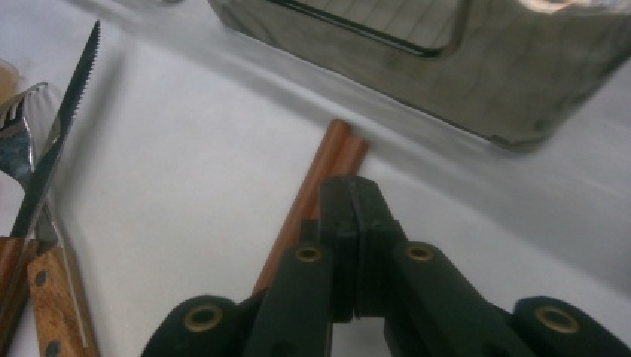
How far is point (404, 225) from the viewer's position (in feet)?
0.353

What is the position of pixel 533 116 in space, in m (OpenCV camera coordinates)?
(0.059, -0.017, 0.086)

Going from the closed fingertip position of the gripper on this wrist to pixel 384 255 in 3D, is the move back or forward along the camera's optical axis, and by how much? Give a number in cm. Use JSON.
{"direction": "back", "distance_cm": 4.2}

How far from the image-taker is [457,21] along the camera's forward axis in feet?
0.244

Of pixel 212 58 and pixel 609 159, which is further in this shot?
pixel 212 58

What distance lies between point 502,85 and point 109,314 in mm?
150

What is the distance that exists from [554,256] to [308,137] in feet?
0.292

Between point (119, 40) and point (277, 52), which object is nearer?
point (277, 52)

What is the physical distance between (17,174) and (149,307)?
87 mm

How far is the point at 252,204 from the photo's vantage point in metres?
0.122

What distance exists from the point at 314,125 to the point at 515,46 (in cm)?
7.3

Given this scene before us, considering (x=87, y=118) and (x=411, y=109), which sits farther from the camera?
(x=87, y=118)

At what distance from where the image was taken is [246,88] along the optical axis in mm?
141

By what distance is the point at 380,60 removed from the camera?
10.5 centimetres

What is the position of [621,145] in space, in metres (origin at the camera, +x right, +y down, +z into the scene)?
(0.096, -0.011, 0.101)

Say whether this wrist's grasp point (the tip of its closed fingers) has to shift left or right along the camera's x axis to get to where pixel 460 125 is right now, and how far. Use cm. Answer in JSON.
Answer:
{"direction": "right", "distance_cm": 4.1}

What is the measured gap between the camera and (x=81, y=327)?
0.368 ft

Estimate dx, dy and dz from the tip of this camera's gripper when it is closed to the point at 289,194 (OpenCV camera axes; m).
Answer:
(-0.018, -0.001, 0.008)

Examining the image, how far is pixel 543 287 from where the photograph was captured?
0.093 meters

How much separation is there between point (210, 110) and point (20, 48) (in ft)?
0.467

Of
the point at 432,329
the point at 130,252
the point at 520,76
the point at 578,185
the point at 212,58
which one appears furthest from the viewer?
the point at 212,58

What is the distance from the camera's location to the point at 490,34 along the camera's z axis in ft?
0.234

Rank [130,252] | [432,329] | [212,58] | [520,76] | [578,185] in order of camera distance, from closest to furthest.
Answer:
[432,329], [520,76], [578,185], [130,252], [212,58]

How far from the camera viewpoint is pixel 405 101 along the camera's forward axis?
4.70 inches

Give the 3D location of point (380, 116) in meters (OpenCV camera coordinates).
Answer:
(0.025, -0.023, 0.123)

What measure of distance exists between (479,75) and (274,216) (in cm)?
7.9

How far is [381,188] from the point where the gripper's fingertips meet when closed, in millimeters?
15
